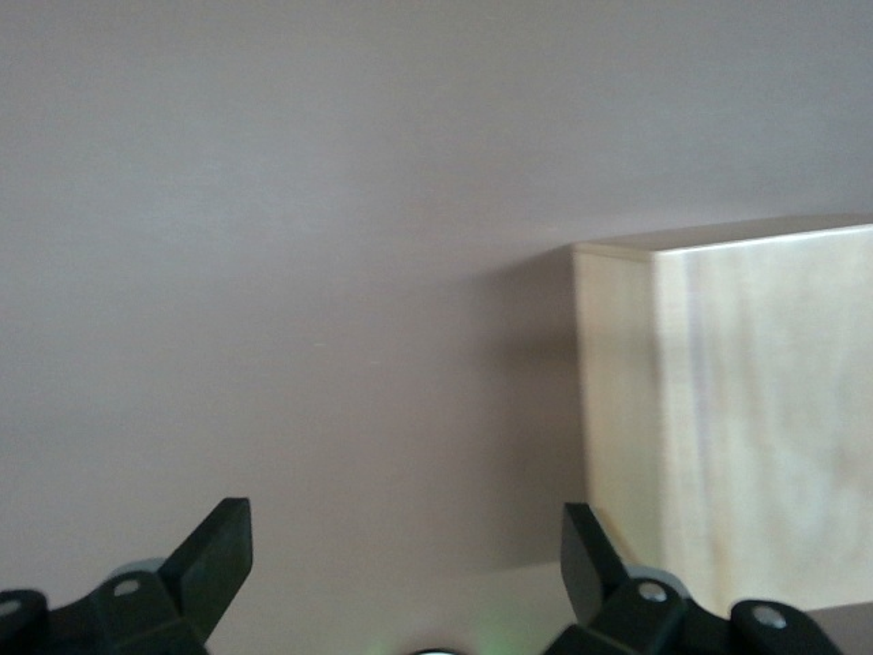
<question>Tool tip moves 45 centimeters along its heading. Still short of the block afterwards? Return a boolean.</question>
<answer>false</answer>
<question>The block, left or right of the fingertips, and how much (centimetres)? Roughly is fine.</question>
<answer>24 centimeters to the right</answer>
